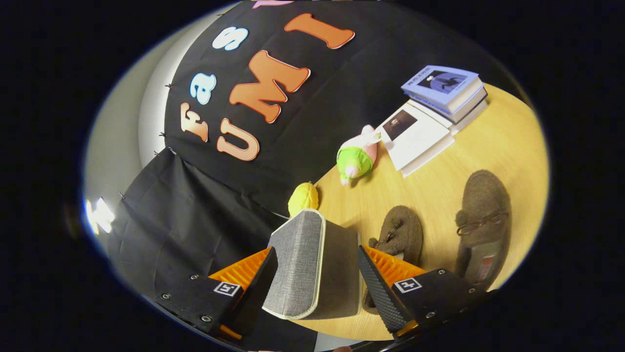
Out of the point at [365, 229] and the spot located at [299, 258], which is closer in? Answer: The spot located at [299, 258] is closer to the camera.
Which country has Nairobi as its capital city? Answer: Nairobi is the capital city of Kenya.
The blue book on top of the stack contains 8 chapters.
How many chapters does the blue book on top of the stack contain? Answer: The blue book contains 8 chapters.
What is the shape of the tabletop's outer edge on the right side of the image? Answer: The outer edge of the tabletop appears curved in the image.
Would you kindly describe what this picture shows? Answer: A wide-angle view shows a gripper near a grey fabric-covered object on a wooden surface, with brown shoes, books, a plush toy and a yellow object nearby, and colourful letters on a black backdrop.
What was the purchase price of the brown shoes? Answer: The photo cannot show that.
